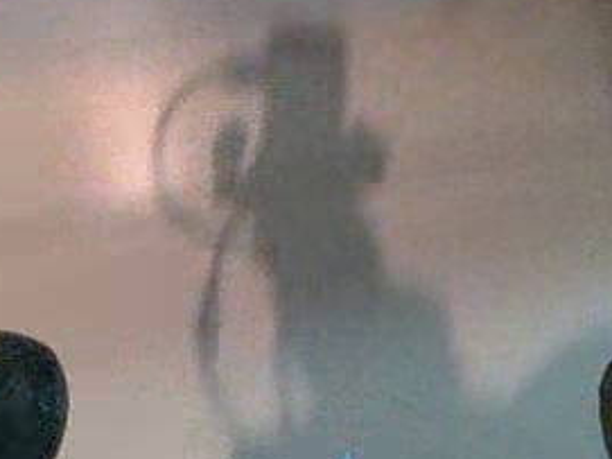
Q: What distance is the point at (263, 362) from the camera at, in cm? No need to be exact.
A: 67cm
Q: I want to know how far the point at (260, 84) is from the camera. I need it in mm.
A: 696mm
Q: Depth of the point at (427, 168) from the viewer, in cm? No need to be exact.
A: 69cm
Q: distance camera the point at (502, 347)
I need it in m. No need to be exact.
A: 0.68m
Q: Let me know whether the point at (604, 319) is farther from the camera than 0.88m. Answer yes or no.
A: no
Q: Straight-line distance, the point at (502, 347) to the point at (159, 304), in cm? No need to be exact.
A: 26cm
